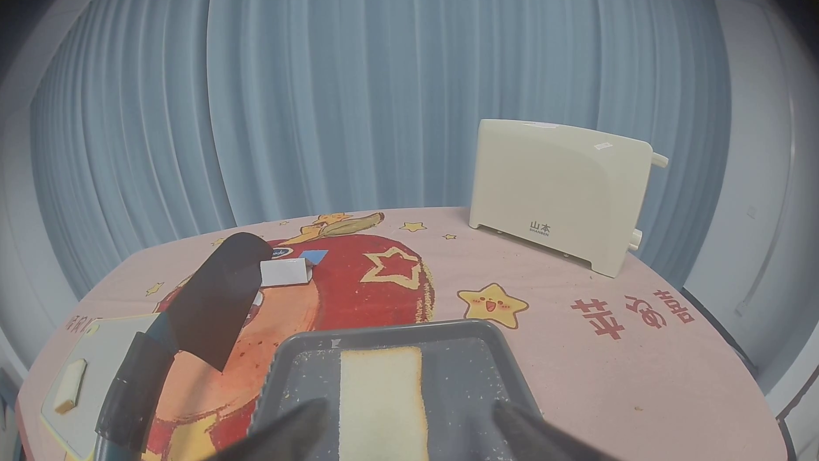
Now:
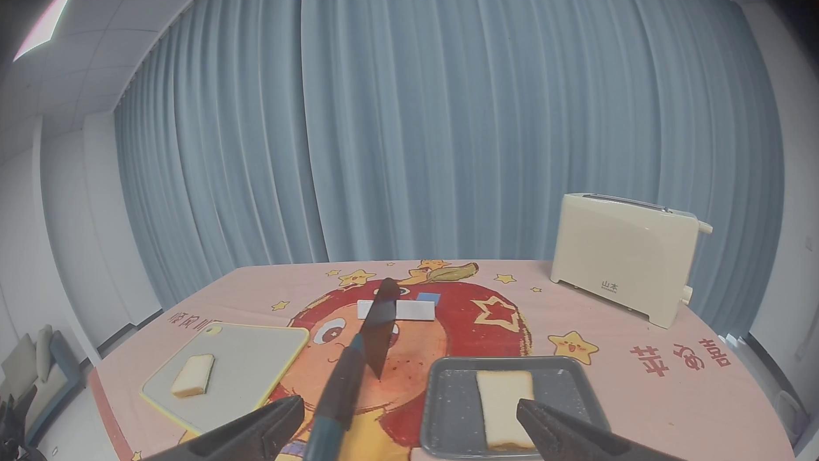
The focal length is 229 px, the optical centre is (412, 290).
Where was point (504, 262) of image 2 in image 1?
[417, 209]
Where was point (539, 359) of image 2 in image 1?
[439, 326]
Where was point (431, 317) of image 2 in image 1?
[305, 279]
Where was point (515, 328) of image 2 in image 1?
[414, 284]
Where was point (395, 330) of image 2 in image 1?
[258, 301]
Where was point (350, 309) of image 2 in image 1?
hidden
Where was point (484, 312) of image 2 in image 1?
[376, 266]
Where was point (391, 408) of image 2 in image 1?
[226, 414]
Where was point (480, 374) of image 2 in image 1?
[344, 355]
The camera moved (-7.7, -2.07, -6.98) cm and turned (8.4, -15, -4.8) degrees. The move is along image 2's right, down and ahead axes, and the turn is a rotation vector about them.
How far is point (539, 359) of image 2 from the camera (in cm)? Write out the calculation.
Same point in image 1: (439, 326)
Lens distortion: too large to triangulate
Depth by eye ≈ 21.4 cm
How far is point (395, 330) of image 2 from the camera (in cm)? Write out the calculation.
Same point in image 1: (258, 301)
Lens distortion: too large to triangulate
Depth by eye ≈ 30.6 cm
